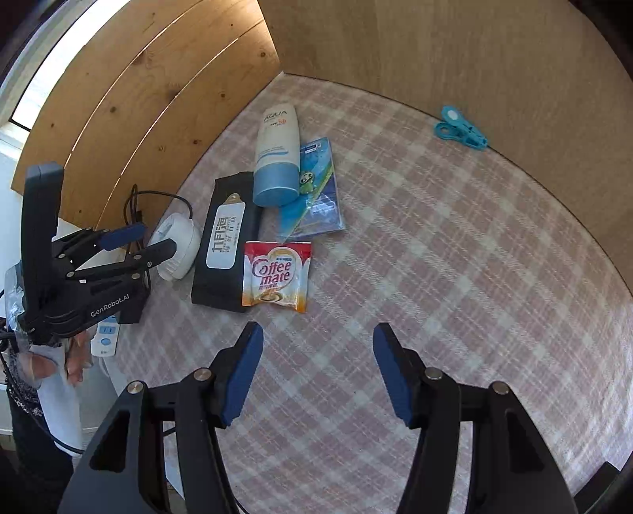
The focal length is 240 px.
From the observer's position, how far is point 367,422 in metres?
0.149

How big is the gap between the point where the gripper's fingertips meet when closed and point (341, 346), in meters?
0.049

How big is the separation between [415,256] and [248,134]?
22.9cm

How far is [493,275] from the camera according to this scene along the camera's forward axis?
14.0 cm

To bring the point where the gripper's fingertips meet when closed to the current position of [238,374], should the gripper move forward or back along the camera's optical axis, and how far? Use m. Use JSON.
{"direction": "back", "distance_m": 0.052}

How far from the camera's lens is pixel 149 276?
26.1 cm

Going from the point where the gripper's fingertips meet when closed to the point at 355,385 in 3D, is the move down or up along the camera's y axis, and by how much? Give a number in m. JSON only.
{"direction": "down", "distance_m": 0.052}

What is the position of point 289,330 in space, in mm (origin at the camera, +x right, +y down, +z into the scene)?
(-22, 53, 185)

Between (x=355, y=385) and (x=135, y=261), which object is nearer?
(x=135, y=261)

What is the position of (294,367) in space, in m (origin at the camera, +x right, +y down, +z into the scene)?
(-0.018, 0.081, 0.177)

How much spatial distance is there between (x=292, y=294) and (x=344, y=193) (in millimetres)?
91

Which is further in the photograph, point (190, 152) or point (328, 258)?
point (190, 152)

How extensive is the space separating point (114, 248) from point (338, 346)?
21.6cm

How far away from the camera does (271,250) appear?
19.6 cm

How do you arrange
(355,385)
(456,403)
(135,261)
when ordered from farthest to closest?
(355,385) > (135,261) > (456,403)

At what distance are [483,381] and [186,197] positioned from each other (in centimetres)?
35.6

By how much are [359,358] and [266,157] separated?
0.176 m

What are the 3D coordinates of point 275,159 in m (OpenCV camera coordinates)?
(-0.035, -0.087, 0.188)

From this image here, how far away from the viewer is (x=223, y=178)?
0.238m

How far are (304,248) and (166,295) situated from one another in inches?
7.29

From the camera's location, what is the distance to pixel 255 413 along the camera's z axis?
0.589 ft

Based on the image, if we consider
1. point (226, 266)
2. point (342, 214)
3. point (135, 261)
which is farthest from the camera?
point (226, 266)

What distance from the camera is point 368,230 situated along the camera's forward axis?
17.9cm

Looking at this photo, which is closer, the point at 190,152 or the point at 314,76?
the point at 314,76

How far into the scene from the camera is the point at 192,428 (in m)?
0.047

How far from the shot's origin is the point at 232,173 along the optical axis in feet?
0.801

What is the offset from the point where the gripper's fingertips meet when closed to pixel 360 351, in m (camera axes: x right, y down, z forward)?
(0.029, 0.027, 0.034)
